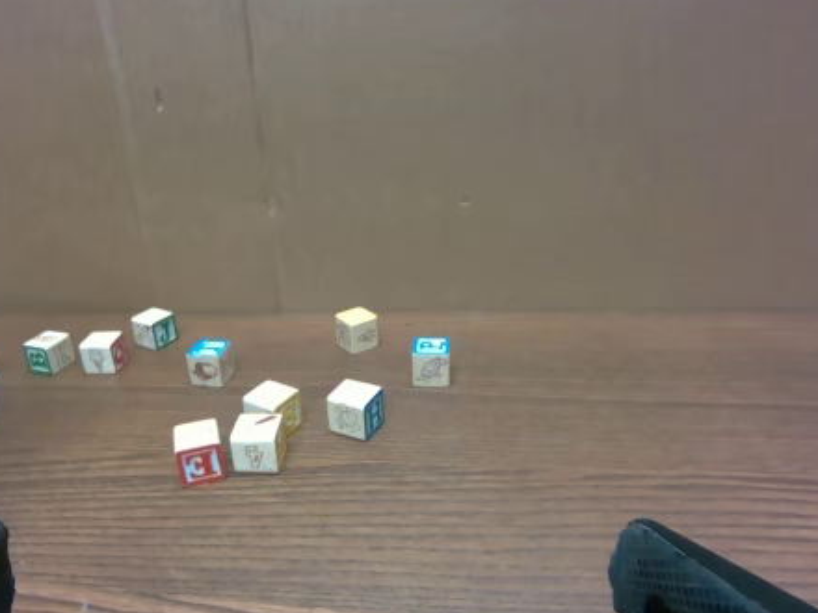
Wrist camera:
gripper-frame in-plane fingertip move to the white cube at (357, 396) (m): 0.02 right and 0.15 down
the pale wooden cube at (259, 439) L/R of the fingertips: left
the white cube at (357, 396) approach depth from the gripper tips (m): 0.30
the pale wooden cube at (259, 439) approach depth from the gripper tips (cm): 26
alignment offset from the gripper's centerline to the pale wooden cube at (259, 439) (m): 0.05 left and 0.16 down
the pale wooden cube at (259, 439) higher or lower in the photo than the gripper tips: higher
